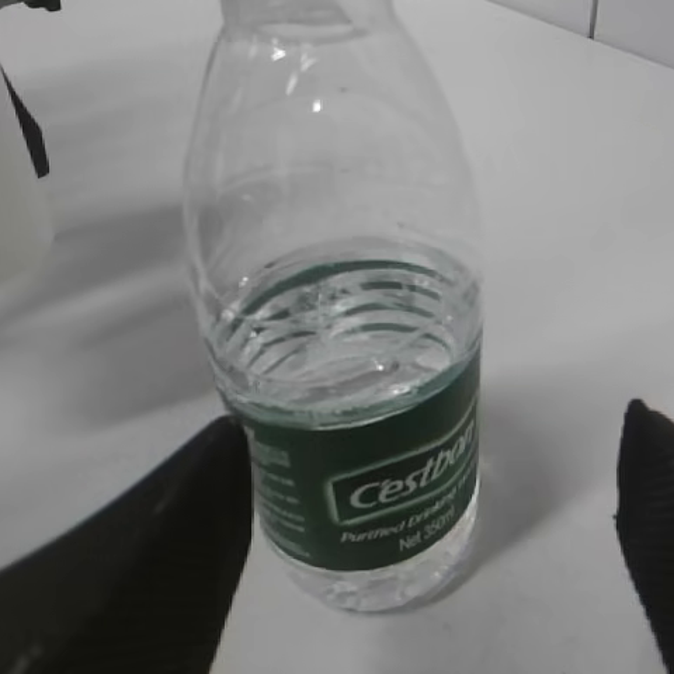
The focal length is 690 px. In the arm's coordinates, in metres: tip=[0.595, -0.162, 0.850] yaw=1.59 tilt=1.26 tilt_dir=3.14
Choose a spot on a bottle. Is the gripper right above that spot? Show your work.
Bottle: pixel (340, 141)
Spot straight below the gripper: (415, 664)
Error right in the image ≈ -0.046 m
Error up in the image ≈ 0.323 m
Image right, in the arm's axes = (cos(yaw), sin(yaw)) = (cos(1.59), sin(1.59)) = (-0.019, 1.000)
Image up, in the arm's axes = (-sin(yaw), cos(yaw)) = (-1.000, -0.019)
Move = error right × image right + error up × image up = -0.046 × (-0.019, 1.000) + 0.323 × (-1.000, -0.019) = (-0.322, -0.052) m
New position = tip + move = (0.595, -0.162) + (-0.322, -0.052) = (0.273, -0.214) m
Length of the move = √((-0.322)² + (-0.052)²) = 0.326 m
Lined up (within 0.02 m)? 0.326 ≥ 0.02, so no
